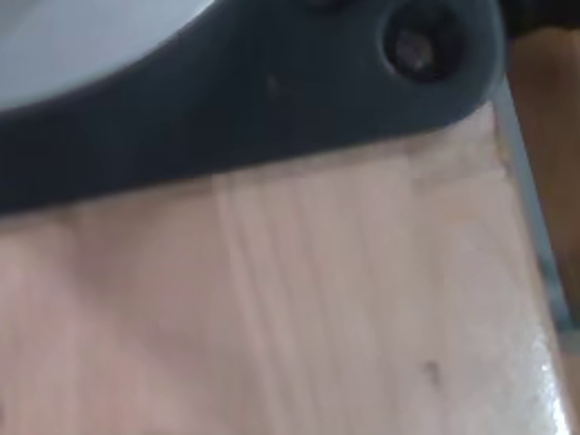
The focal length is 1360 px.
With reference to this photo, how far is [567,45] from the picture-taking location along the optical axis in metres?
1.087

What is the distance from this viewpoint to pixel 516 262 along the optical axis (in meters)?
0.192

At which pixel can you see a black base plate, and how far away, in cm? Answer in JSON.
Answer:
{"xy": [117, 121], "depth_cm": 16.6}

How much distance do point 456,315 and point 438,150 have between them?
0.023 metres

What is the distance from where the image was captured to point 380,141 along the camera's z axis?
18.7 centimetres

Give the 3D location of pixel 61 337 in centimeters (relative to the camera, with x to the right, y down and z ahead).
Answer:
(-3.0, 1.6, 17.9)

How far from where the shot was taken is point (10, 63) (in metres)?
0.156

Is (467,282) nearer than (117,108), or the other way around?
(117,108)

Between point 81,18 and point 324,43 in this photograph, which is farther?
point 324,43

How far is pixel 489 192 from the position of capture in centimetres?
19.2

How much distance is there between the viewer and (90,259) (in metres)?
0.181

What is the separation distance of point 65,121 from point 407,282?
54mm

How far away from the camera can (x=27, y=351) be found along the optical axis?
0.178 m

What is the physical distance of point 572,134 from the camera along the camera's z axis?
3.537 ft

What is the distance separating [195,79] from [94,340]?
0.038 m

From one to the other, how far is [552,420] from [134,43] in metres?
0.077

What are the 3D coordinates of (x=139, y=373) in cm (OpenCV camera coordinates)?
(-2.0, 2.1, 18.1)
